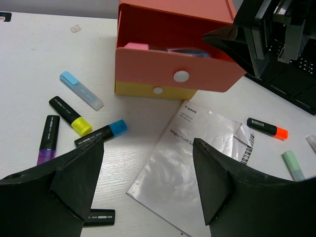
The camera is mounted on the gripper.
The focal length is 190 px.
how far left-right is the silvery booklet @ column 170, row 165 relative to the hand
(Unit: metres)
I'd say 0.04m to the right.
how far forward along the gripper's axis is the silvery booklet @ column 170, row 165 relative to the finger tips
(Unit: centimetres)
About 10cm, forward only.
